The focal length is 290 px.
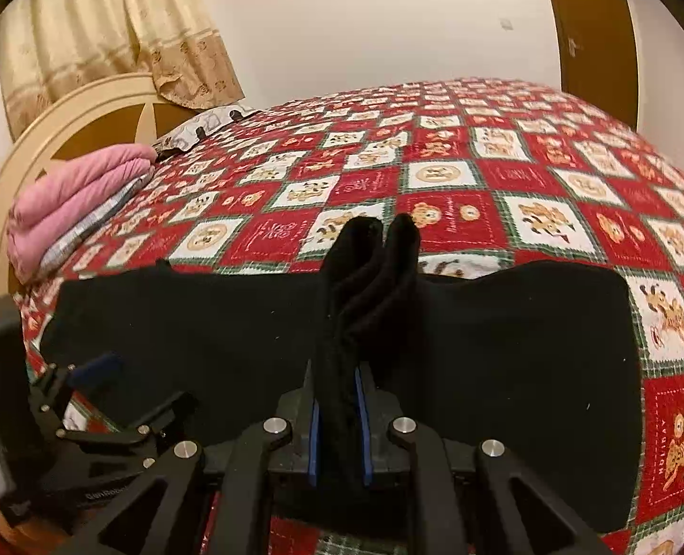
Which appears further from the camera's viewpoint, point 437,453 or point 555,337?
point 555,337

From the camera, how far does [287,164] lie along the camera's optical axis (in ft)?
1.543

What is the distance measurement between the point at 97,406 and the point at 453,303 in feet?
0.992

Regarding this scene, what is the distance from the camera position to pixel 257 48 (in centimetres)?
174.5

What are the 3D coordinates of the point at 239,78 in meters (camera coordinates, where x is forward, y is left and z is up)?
(1.674, 0.726, 1.468)

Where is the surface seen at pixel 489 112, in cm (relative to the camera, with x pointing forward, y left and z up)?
(50.5, -32.2, 36.6)

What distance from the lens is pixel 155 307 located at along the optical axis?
0.225 meters

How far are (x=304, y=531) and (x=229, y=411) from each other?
0.082m

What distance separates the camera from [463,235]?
0.216m

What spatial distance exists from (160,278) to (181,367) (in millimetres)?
109

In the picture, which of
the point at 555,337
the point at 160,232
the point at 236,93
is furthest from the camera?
the point at 236,93

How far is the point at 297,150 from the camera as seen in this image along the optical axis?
53.0cm

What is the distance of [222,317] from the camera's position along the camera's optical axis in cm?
19.9

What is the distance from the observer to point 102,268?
369 millimetres

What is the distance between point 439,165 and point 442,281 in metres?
0.217

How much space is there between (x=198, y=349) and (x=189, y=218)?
0.277 meters

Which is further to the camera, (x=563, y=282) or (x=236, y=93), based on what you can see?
(x=236, y=93)

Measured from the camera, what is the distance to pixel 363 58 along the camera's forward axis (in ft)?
5.722

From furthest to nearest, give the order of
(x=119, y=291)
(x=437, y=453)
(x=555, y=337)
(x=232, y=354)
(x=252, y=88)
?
(x=252, y=88) → (x=119, y=291) → (x=232, y=354) → (x=555, y=337) → (x=437, y=453)

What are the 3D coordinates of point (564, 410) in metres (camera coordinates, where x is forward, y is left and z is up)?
(0.097, -0.106, -0.061)

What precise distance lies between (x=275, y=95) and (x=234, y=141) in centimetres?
162.9

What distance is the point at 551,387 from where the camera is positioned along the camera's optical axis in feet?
0.350

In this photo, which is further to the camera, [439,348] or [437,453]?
[439,348]
